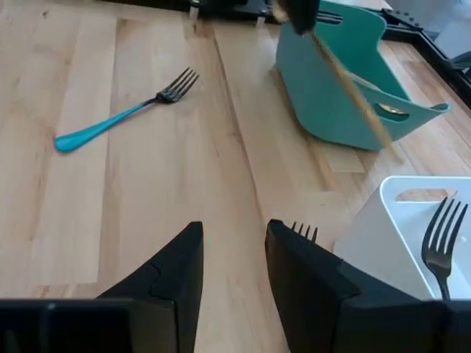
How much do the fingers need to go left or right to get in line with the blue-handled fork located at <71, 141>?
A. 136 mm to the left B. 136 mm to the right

A.

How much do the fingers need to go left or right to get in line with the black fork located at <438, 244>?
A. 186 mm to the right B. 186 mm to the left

A.

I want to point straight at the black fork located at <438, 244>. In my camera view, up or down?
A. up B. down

B.

